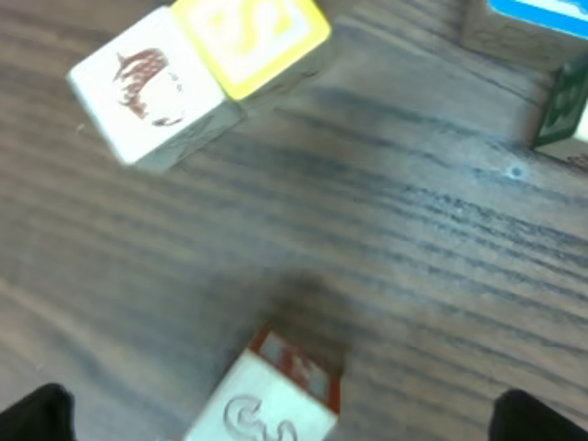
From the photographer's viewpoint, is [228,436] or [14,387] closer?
[228,436]

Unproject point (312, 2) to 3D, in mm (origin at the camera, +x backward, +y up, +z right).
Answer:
(-133, 54, 5)

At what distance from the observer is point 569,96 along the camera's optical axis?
140 mm

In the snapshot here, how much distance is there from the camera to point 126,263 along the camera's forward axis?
168mm

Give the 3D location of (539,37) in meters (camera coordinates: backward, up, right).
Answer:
(-0.133, 0.046, 0.062)

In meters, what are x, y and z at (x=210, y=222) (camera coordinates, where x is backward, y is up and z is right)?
(-0.166, -0.001, -0.026)

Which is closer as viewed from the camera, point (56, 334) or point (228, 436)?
point (228, 436)

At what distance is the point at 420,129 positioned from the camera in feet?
0.52

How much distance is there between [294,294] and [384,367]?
35 mm

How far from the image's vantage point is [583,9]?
126 millimetres

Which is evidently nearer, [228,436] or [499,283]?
[228,436]

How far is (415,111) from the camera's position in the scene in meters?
0.16

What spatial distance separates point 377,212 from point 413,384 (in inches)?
2.09

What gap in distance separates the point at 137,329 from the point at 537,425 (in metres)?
0.12

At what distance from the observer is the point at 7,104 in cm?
17.0

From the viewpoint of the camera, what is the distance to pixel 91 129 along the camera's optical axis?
16.8cm

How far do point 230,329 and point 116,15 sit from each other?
0.342 feet

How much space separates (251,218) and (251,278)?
0.060 ft

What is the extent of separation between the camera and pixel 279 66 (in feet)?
0.43

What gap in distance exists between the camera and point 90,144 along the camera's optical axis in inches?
6.63

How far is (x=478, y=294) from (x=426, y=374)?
2.8 cm
